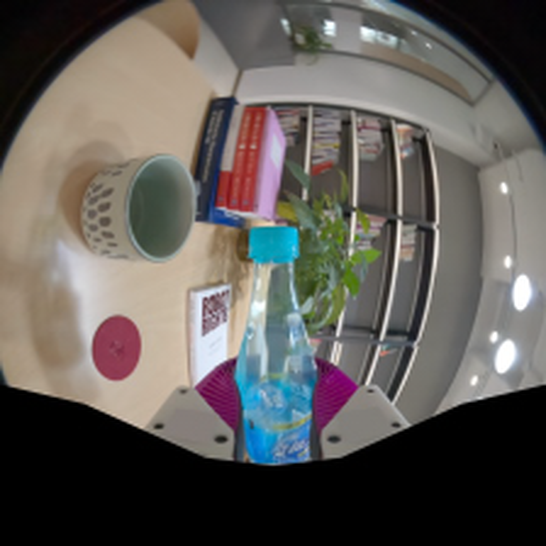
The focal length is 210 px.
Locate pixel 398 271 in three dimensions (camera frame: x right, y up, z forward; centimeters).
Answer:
(121.6, 0.6, 182.9)

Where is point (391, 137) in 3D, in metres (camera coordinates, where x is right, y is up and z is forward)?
(1.190, 1.365, 1.577)

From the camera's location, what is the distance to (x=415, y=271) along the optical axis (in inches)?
70.50

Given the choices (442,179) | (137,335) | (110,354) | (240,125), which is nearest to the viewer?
(110,354)

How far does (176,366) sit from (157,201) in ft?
0.95

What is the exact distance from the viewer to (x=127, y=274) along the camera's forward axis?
0.22 metres

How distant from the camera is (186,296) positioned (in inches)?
14.21

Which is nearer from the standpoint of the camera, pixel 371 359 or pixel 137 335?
pixel 137 335

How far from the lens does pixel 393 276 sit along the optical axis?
1592mm

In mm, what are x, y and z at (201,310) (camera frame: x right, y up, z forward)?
(-138, -73, 384)

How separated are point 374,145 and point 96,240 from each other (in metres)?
2.15

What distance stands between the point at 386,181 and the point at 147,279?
2.19 metres

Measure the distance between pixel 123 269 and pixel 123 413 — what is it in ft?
0.68

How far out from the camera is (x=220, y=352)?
48.8 centimetres

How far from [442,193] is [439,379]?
2225mm

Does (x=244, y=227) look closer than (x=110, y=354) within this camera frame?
No

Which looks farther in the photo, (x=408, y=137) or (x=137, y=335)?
(x=408, y=137)

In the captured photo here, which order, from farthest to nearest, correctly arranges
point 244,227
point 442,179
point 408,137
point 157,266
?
point 442,179 → point 408,137 → point 244,227 → point 157,266

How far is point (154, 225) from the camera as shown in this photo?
0.680 feet

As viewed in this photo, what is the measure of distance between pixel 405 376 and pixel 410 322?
564 millimetres

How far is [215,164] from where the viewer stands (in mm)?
313

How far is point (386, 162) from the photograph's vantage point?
1.74 meters

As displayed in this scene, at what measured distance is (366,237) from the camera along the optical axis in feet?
5.59
